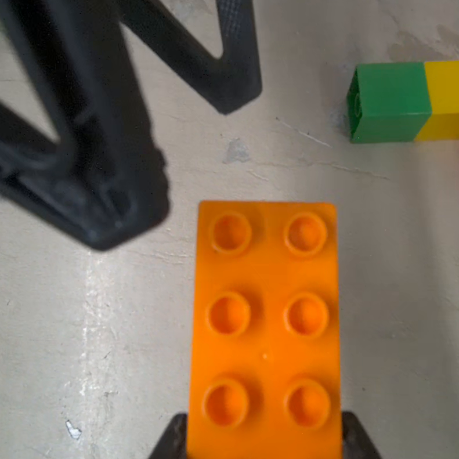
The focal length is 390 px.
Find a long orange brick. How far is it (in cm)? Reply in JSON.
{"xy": [264, 331], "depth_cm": 8.9}
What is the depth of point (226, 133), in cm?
25.0
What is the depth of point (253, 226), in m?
0.09
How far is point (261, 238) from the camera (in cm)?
9.4
